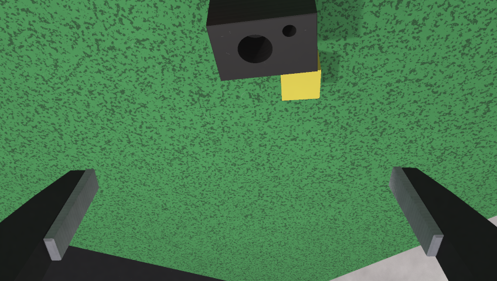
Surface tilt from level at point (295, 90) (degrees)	0
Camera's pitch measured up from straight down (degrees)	51
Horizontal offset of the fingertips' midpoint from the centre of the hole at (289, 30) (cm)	3.7
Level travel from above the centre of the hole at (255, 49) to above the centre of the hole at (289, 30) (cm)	2.3
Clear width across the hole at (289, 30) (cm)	0.8
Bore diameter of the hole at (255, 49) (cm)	2.1
